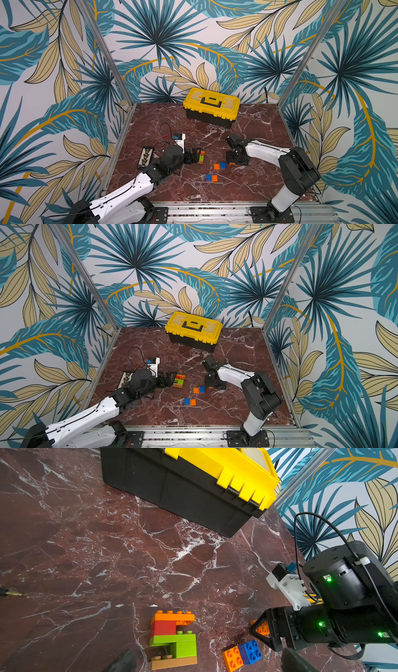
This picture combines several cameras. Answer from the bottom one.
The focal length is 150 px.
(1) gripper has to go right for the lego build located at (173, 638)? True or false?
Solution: False
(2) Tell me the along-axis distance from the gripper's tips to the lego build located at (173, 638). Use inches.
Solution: 3.6in
